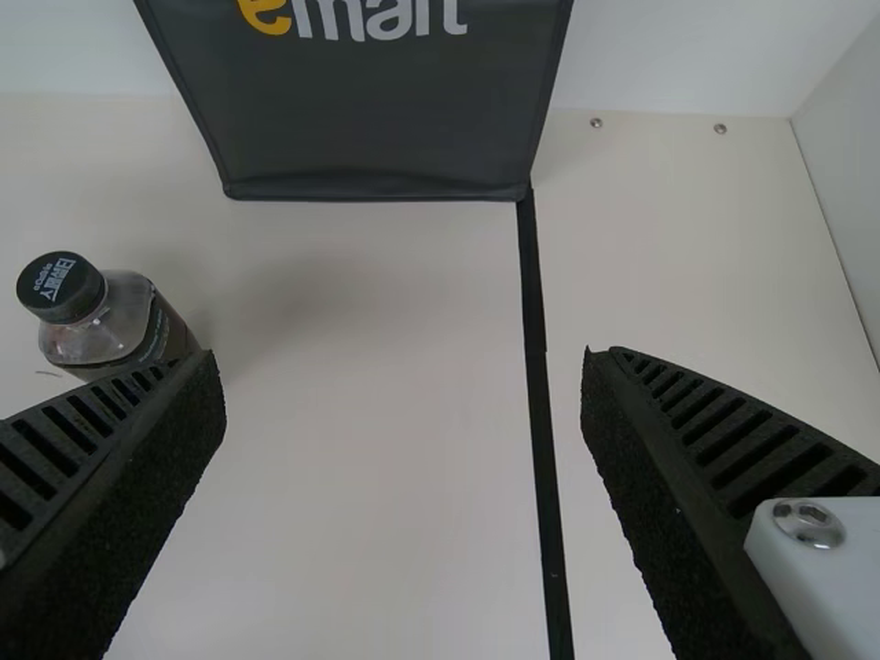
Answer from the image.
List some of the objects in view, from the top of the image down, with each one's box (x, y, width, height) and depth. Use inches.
dark gray shopping bag: [135, 0, 437, 201], 16.4 in
clear plastic bottle: [16, 252, 183, 130], 12.5 in

